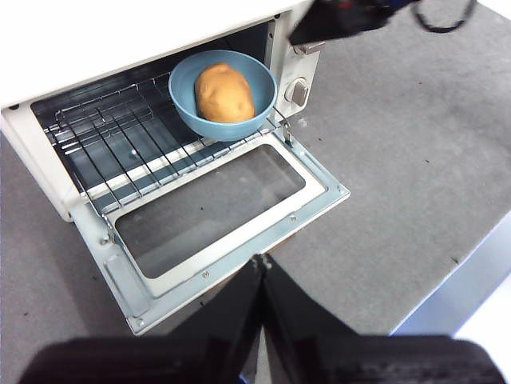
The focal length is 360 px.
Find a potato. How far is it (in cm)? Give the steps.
Location: (224, 91)
Edges: (197, 98), (249, 88)
Span in the image = sqrt((249 - 197)**2 + (98 - 88)**2) = 53 px
True span ~ 6.0 cm
Distance from the camera = focal length * true span / span in the image = 360 * 6.0 / 53 = 40.8 cm
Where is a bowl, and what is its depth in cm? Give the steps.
Location: (180, 89)
Edges: (170, 95), (277, 95)
Span in the image = 277 - 170 = 107 px
True span ~ 11.6 cm
Distance from the camera = focal length * true span / span in the image = 360 * 11.6 / 107 = 39.0 cm
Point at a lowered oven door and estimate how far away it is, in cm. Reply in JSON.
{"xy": [208, 217], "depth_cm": 46.6}
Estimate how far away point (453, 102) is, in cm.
63.2
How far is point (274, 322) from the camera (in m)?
0.09
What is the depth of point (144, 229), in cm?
44.8
